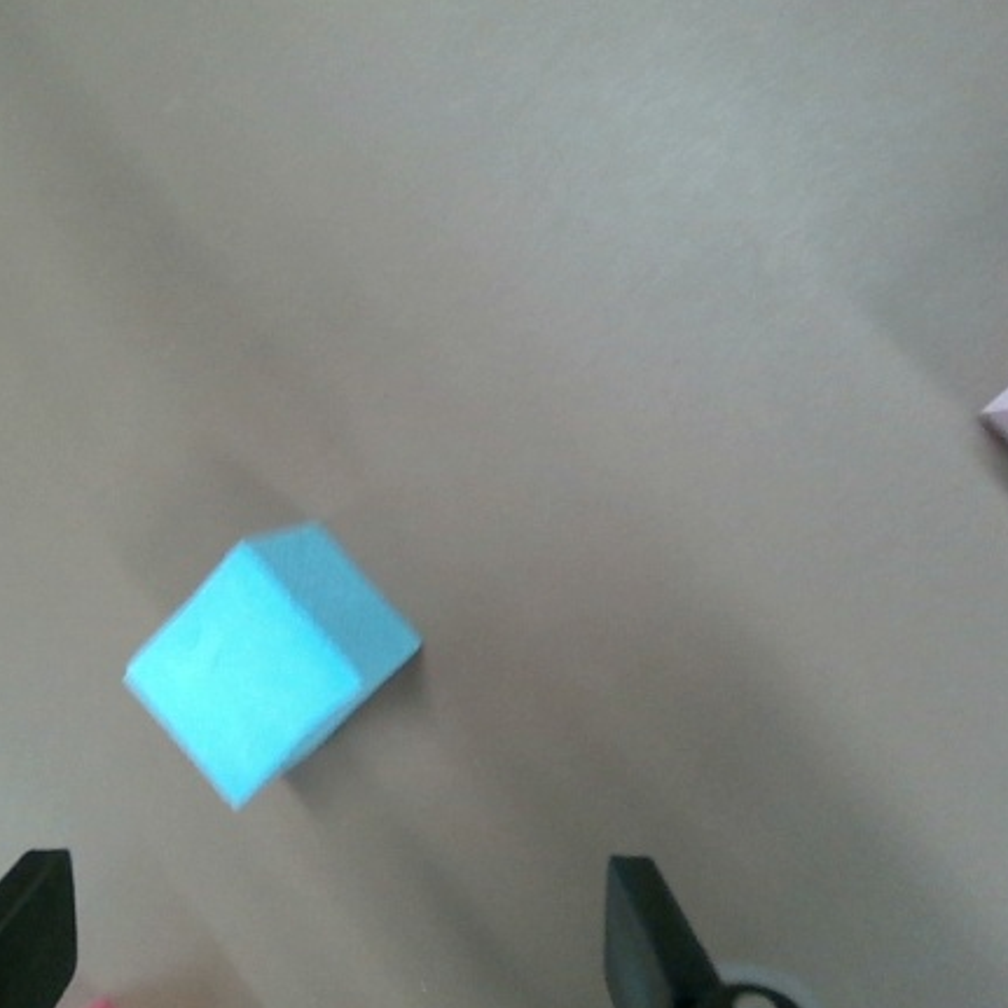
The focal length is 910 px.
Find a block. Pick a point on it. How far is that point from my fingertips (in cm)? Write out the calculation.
Where the fingertips would meet: at (348, 875), depth ~ 16.4 cm
Block: at (286, 641), depth ~ 27.4 cm
Ahead = object depth - fingertip depth = 27.4 - 16.4 = 11.0 cm
Right of the fingertips ~ -2.6 cm
Down from the fingertips ~ -3.1 cm
Distance = sqrt(ahead**2 + right**2 + down**2) = sqrt(11.0**2 + (-2.6)**2 + (-3.1)**2) = 11.7 cm
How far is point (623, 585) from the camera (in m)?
0.300
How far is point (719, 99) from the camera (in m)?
0.274
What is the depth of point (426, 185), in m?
0.304
